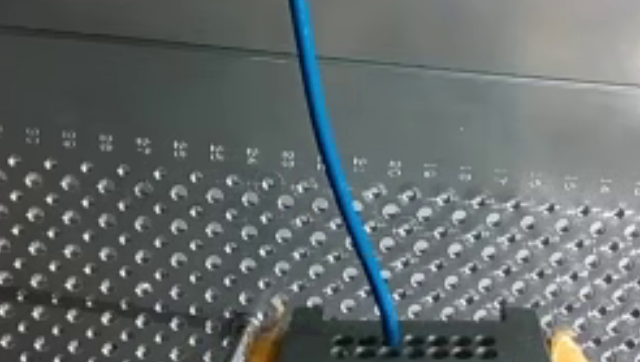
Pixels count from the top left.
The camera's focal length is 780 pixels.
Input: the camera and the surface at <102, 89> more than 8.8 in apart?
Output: Yep.
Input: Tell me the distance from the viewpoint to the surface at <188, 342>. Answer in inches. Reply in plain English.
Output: Looks like 18.7 in.
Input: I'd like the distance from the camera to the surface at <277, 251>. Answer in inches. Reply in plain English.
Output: That's 18.0 in.
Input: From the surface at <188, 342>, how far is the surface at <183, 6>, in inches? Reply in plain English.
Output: 7.6 in or so.
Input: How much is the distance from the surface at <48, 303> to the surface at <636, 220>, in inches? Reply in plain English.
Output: Straight line: 13.6 in.
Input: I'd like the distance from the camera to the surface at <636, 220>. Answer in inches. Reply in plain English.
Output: 17.0 in.
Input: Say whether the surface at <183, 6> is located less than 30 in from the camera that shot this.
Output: Yep.
